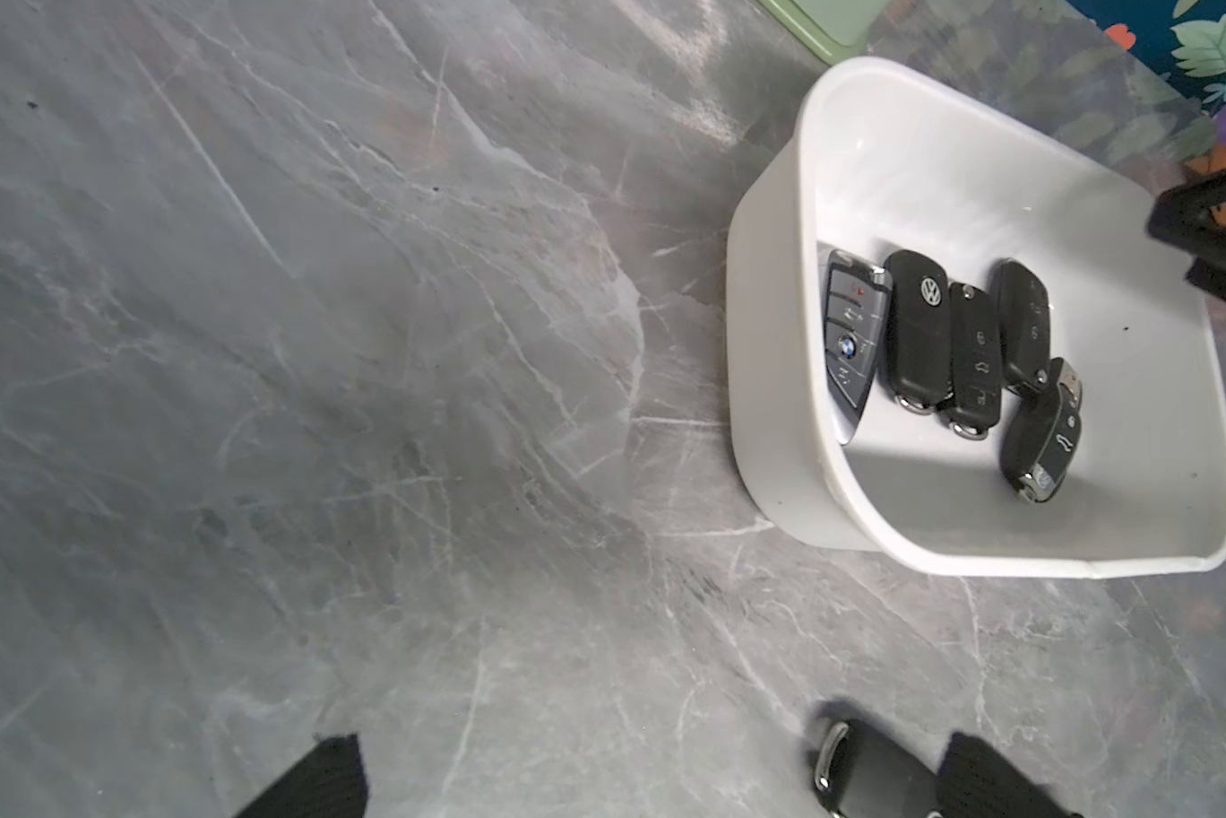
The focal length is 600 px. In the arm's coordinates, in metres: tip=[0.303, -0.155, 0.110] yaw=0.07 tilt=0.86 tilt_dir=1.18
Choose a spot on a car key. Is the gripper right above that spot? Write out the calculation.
Car key: pixel (916, 342)
Where the gripper would land: (515, 693)
Offset right in the picture: about 0.157 m
Offset up in the picture: about 0.125 m
Picture right, in the arm's axes = (cos(yaw), sin(yaw)) = (cos(0.07), sin(0.07)) = (0.998, 0.070)
Picture up, in the arm's axes = (-sin(yaw), cos(yaw)) = (-0.070, 0.998)
Move = offset right * picture right + offset up * picture up = 0.157 * (0.998, 0.070) + 0.125 * (-0.070, 0.998) = (0.148, 0.136) m
Target = tip + move = (0.303, -0.155) + (0.148, 0.136) = (0.451, -0.019) m
Distance to move = sqrt(0.148^2 + 0.136^2) = 0.201 m
Lined up (within 0.02 m)? 0.201 >= 0.02, so no
